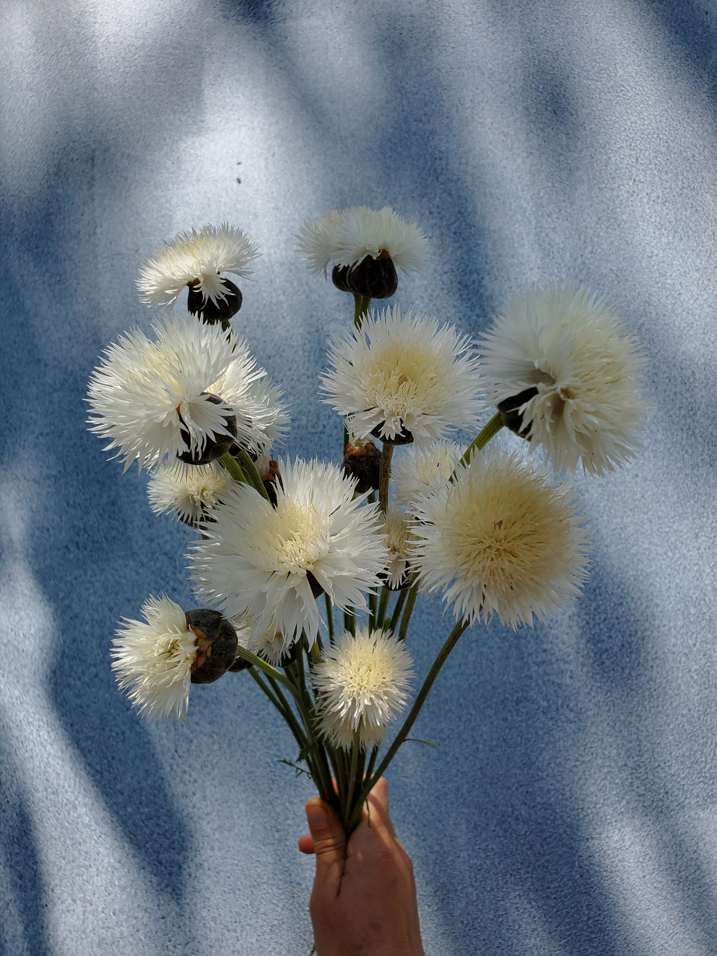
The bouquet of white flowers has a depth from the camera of 40.8cm.
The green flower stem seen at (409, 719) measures 0.4cm across.
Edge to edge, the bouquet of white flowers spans 28.0cm.
